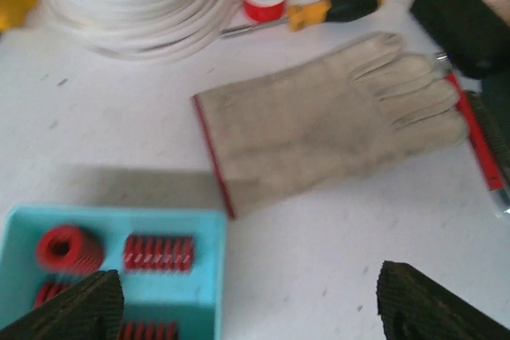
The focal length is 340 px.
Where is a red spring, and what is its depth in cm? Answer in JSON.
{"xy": [147, 253], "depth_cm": 25.6}
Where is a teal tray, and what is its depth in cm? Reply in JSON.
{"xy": [184, 298], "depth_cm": 27.2}
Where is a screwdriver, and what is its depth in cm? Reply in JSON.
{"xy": [351, 3], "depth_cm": 36.2}
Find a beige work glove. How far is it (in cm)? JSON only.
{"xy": [341, 116], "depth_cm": 31.7}
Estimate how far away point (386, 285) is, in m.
0.088
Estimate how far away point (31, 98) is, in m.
0.336
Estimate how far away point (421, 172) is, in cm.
32.1
